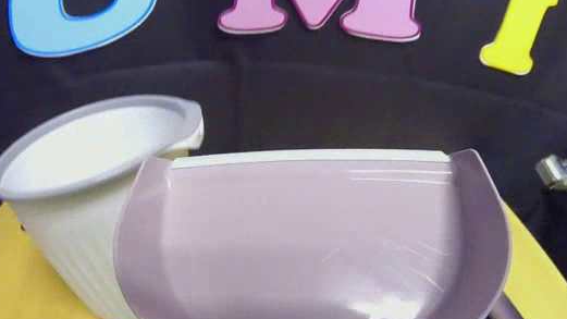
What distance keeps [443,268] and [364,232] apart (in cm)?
4.5

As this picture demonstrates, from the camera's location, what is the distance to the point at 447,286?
5.59 inches

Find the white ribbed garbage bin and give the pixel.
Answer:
(85, 194)

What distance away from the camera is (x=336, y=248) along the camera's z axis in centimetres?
16.1

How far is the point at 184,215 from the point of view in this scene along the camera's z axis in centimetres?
17.6

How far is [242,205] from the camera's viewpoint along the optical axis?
6.95 inches

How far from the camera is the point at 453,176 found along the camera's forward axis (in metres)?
0.176

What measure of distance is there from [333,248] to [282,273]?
0.093ft

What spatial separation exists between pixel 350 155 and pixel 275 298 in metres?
0.093

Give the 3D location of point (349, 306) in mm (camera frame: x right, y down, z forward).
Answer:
(30, 75, 143)

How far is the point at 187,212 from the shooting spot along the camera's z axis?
177 mm

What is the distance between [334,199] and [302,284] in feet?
0.169

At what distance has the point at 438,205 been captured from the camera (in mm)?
168

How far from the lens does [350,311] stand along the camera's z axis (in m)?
0.141

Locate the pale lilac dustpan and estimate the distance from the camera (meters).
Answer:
[313, 259], 0.158 meters

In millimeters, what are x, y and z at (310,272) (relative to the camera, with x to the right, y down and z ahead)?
(13, 60, 155)
